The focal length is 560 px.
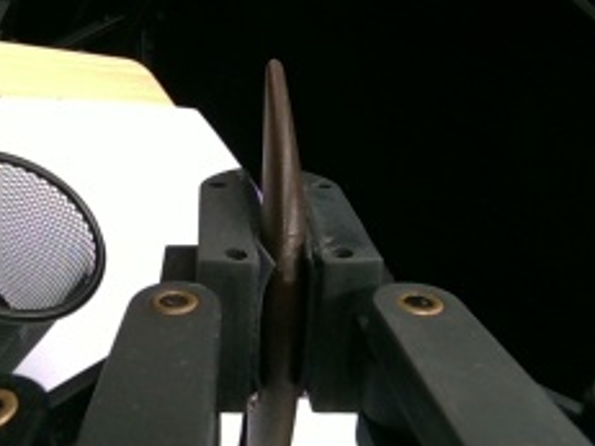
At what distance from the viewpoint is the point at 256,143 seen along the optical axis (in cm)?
138.1

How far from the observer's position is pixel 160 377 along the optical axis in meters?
0.061

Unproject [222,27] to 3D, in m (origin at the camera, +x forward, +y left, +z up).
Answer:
(1.371, 0.187, 0.486)

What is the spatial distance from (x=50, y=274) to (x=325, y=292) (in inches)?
8.98

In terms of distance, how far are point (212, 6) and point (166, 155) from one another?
97.7 cm

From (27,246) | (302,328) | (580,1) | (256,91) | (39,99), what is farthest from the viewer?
(256,91)

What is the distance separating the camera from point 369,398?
8.4 cm

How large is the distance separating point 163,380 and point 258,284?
31 millimetres

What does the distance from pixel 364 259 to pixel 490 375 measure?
0.027 metres

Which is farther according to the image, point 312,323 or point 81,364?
point 81,364

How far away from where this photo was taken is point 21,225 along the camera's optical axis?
0.271 m

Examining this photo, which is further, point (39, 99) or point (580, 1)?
point (580, 1)

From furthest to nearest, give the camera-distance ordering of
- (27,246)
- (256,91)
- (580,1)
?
1. (256,91)
2. (580,1)
3. (27,246)

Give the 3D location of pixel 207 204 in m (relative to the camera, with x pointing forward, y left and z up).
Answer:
(0.103, 0.017, 0.003)

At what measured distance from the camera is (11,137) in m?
0.396

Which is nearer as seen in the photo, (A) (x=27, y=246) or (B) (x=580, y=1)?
(A) (x=27, y=246)

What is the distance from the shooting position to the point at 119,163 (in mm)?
468

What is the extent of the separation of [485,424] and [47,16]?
5.208 ft

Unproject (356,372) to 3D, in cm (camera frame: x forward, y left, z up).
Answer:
(8.8, -0.9, -2.3)

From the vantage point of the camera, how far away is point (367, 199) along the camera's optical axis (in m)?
1.257

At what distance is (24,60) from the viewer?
1.634ft

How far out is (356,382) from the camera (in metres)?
0.089

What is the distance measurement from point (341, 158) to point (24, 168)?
1.046m
